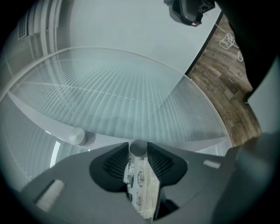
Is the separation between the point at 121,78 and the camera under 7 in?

no

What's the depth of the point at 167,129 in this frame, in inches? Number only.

8.1

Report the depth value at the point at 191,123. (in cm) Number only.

27.3

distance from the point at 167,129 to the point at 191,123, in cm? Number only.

17.1

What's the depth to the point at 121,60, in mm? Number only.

461

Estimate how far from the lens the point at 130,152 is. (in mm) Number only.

109

